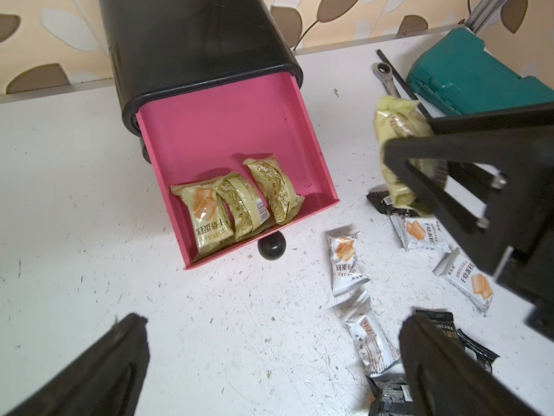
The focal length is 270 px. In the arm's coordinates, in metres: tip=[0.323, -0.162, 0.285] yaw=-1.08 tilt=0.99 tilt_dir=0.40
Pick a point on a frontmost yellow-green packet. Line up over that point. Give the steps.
Frontmost yellow-green packet: at (273, 183)
Where the gripper would land: (247, 333)
Error right in the picture ≈ 0.017 m
Error up in the picture ≈ 0.132 m
Picture right, in the arm's axes = (cos(yaw), sin(yaw)) = (cos(-1.08), sin(-1.08)) = (0.471, -0.882)
Picture up, in the arm's axes = (-sin(yaw), cos(yaw)) = (0.882, 0.471)
Move = error right × picture right + error up × picture up = 0.017 × (0.471, -0.882) + 0.132 × (0.882, 0.471) = (0.124, 0.047) m
New position = tip + move = (0.323, -0.162) + (0.124, 0.047) = (0.447, -0.115) m
Distance to move = √(0.124² + 0.047²) = 0.133 m
Lined up before moving (within 0.02 m)? 0.133 ≥ 0.02, so no
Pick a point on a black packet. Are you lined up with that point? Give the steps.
Black packet: at (477, 349)
Where the gripper would land: (247, 333)
Error right in the picture ≈ 0.307 m
Error up in the picture ≈ -0.019 m
Picture right, in the arm's axes = (cos(yaw), sin(yaw)) = (cos(-1.08), sin(-1.08)) = (0.471, -0.882)
Picture up, in the arm's axes = (-sin(yaw), cos(yaw)) = (0.882, 0.471)
Move = error right × picture right + error up × picture up = 0.307 × (0.471, -0.882) + (-0.019) × (0.882, 0.471) = (0.128, -0.280) m
New position = tip + move = (0.323, -0.162) + (0.128, -0.280) = (0.451, -0.442) m
Distance to move = √(0.128² + (-0.280)²) = 0.308 m
Lined up (within 0.02 m)? 0.308 ≥ 0.02, so no
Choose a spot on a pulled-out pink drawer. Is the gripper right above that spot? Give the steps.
Pulled-out pink drawer: at (207, 129)
Where the gripper would land: (247, 333)
Error right in the picture ≈ -0.059 m
Error up in the picture ≈ 0.190 m
Picture right, in the arm's axes = (cos(yaw), sin(yaw)) = (cos(-1.08), sin(-1.08)) = (0.471, -0.882)
Picture up, in the arm's axes = (-sin(yaw), cos(yaw)) = (0.882, 0.471)
Move = error right × picture right + error up × picture up = -0.059 × (0.471, -0.882) + 0.190 × (0.882, 0.471) = (0.140, 0.142) m
New position = tip + move = (0.323, -0.162) + (0.140, 0.142) = (0.463, -0.020) m
Distance to move = √(0.140² + 0.142²) = 0.199 m
Lined up (within 0.02 m)? 0.199 ≥ 0.02, so no
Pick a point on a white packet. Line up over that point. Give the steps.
White packet: at (456, 268)
Where the gripper would land: (247, 333)
Error right in the picture ≈ 0.311 m
Error up in the picture ≈ 0.079 m
Picture right, in the arm's axes = (cos(yaw), sin(yaw)) = (cos(-1.08), sin(-1.08)) = (0.471, -0.882)
Picture up, in the arm's axes = (-sin(yaw), cos(yaw)) = (0.882, 0.471)
Move = error right × picture right + error up × picture up = 0.311 × (0.471, -0.882) + 0.079 × (0.882, 0.471) = (0.216, -0.237) m
New position = tip + move = (0.323, -0.162) + (0.216, -0.237) = (0.539, -0.399) m
Distance to move = √(0.216² + (-0.237)²) = 0.321 m
Lined up before moving (within 0.02 m)? 0.321 ≥ 0.02, so no
